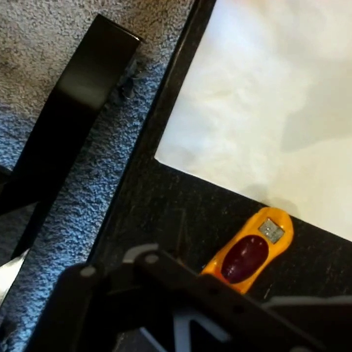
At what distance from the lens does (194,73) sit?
224 millimetres

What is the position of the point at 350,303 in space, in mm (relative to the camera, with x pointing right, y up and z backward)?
(47, -34, -91)

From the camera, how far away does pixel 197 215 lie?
23.6 centimetres

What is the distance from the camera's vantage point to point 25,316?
2.355ft

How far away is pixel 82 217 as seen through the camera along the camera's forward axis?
2.272 feet

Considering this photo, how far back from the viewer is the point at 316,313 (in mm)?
88

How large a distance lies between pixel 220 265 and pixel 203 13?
0.156 meters

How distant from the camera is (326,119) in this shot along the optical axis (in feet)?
0.717

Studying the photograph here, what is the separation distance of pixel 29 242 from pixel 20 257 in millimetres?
30

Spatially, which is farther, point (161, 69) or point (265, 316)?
point (161, 69)

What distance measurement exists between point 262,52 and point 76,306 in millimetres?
183

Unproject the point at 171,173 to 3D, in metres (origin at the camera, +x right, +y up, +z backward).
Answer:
(-0.002, 0.001, -0.235)

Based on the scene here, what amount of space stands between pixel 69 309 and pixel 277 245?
15.3cm

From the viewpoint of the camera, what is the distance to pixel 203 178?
230 millimetres

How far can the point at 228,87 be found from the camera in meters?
0.223

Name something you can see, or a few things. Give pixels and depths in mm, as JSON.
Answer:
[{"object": "grey square", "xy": [271, 231], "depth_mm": 217}, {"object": "white sheet", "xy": [320, 112], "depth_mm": 218}]

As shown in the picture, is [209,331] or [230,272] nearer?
[209,331]

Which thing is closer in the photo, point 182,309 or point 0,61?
point 182,309
